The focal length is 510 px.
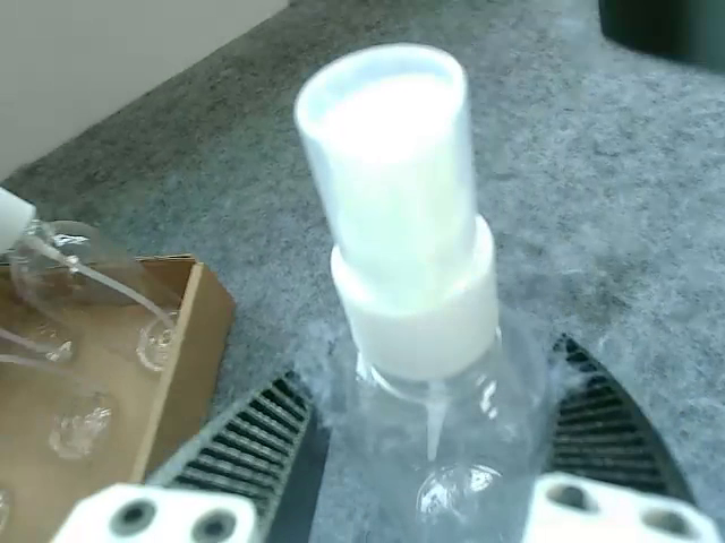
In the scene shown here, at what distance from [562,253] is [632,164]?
69 mm

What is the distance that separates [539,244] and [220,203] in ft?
0.66

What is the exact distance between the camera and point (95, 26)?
0.37 m

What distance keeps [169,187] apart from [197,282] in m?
0.14

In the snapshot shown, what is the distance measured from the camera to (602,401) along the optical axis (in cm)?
9.8

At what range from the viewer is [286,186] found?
13.04 inches

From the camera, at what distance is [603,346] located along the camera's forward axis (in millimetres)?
232

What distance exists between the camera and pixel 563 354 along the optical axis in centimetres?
11.1

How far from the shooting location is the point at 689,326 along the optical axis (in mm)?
228

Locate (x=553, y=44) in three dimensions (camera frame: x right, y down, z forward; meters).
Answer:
(0.127, -0.150, 0.342)

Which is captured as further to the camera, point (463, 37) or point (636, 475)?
point (463, 37)

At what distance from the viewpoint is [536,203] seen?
280 mm

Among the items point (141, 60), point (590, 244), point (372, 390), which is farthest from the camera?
point (141, 60)

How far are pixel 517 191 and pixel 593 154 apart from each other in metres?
0.05

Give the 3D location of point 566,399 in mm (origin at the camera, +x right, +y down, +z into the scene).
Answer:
(41, 26, 102)

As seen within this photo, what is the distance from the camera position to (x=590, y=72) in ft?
1.05

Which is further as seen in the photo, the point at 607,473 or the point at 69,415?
the point at 69,415

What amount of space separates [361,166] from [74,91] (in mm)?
413

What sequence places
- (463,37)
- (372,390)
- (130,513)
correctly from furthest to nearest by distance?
(463,37), (372,390), (130,513)

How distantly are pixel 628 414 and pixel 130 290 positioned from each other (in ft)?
0.69

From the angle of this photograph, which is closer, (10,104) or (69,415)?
(69,415)

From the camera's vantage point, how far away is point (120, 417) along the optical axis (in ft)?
0.87

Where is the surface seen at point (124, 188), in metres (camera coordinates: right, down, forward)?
(-0.170, -0.058, 0.367)
